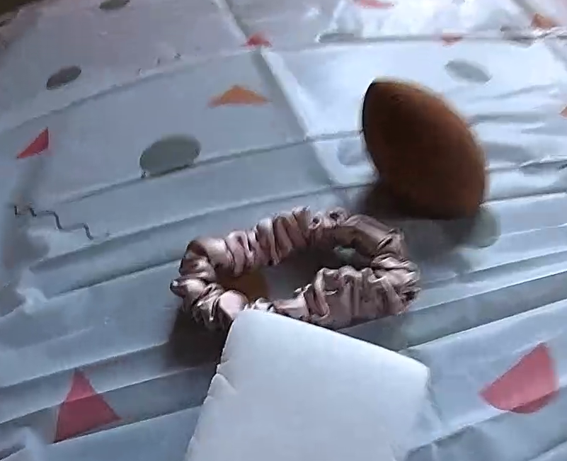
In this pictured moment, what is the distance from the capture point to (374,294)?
14.3cm

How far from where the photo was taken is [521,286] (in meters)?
0.161

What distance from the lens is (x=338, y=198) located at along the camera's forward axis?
0.190 meters

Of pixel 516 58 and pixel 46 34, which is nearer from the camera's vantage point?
pixel 516 58

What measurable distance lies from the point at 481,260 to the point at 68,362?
6.66 inches

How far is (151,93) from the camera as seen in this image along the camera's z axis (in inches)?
10.17

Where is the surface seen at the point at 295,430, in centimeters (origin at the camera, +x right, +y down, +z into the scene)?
(0.3, 4.9, 9.9)

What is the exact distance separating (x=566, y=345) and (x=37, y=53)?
434 mm

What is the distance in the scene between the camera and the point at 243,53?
285 mm

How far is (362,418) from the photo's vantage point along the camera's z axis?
101mm

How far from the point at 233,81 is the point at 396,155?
13.3cm

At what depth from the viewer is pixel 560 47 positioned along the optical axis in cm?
29.8

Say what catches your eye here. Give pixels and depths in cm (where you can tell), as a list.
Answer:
- pink satin scrunchie [301, 275]
- brown egg-shaped sponge [426, 148]: 16.3 cm

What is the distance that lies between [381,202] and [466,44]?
19.5cm

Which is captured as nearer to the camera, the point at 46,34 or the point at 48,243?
the point at 48,243

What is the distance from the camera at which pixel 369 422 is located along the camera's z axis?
0.101 m

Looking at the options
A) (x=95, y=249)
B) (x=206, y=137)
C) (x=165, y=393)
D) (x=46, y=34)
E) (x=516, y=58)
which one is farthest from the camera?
(x=46, y=34)

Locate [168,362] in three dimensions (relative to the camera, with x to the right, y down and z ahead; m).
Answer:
(-0.040, 0.045, 0.143)
